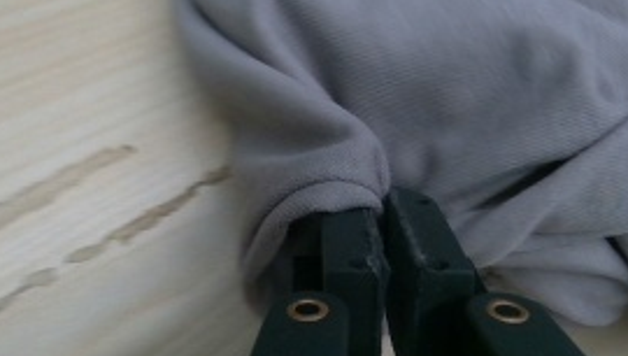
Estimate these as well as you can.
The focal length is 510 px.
Input: How far back from the lens is the point at (594, 87)?
Output: About 14.4 centimeters.
Input: need distance the point at (84, 212) to the point at (343, 303)
Output: About 10.3 centimeters.
Input: Let me know the depth of the point at (596, 150).
Output: About 13.5 centimeters.
Input: How far is the point at (584, 189) from where the picture was taken?
Output: About 12.9 centimeters.
Input: From the camera, how far is the point at (143, 117)?
Output: About 16.6 centimeters.
Input: The point at (343, 303) — depth?
Output: About 7.4 centimeters.
Input: Estimate the distance from the camera to the point at (45, 59).
Output: About 17.2 centimeters.
Input: Give the depth of the point at (84, 212) relative to the camera.
Output: About 14.9 centimeters.
